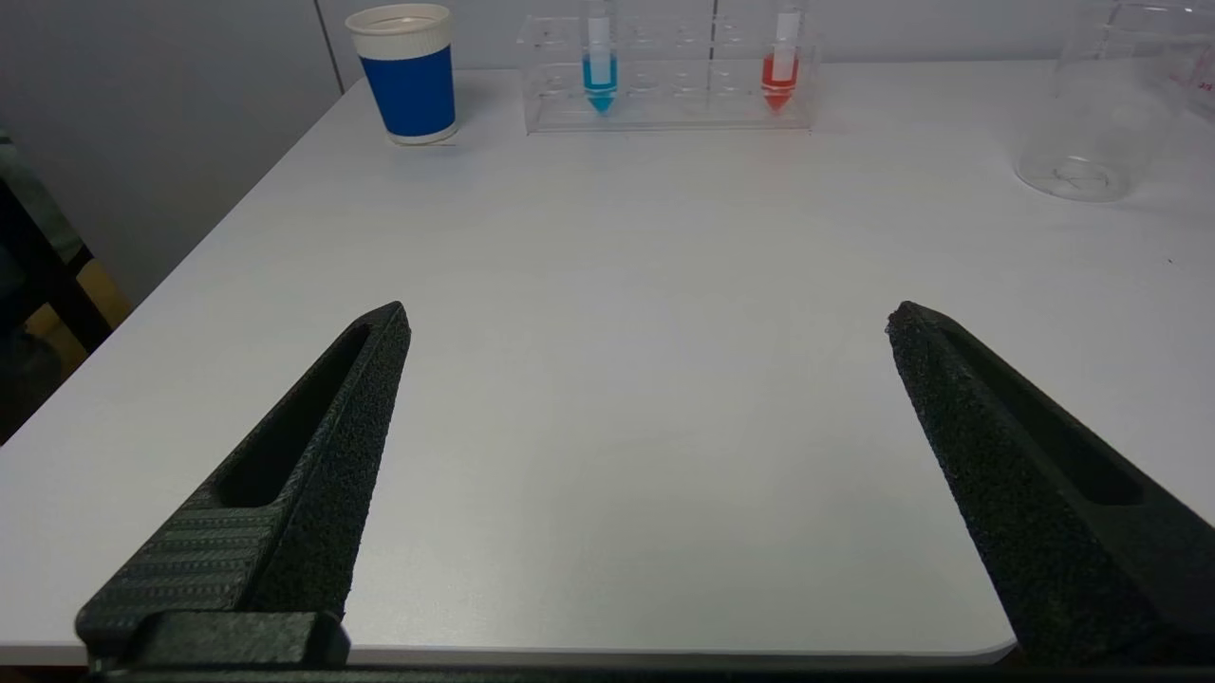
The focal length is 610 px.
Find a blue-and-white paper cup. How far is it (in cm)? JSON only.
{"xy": [402, 31], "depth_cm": 44.3}
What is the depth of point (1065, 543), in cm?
7.3
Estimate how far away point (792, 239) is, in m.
0.38
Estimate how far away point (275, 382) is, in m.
0.30
